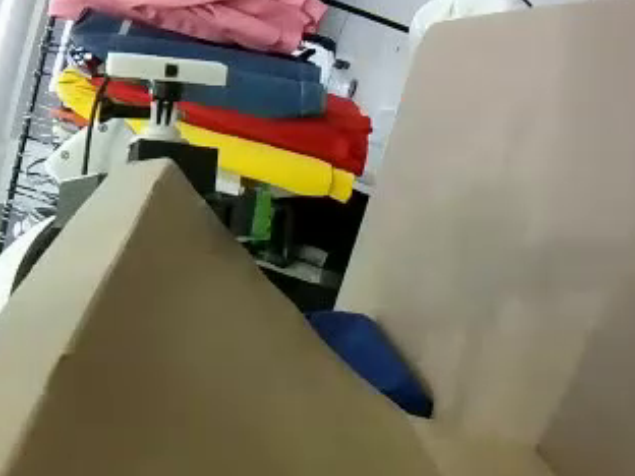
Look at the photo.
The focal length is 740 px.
distance from camera to the surface at (371, 232) (mm) = 800
range delta the surface at (544, 255) minus the surface at (564, 413) (mm) = 70
camera depth of the surface at (542, 202) (mm) = 468
the surface at (326, 173) distance to camera (mm) = 1739
viewer distance to the surface at (611, 19) (mm) = 432
the surface at (522, 265) distance from lens (mm) = 473
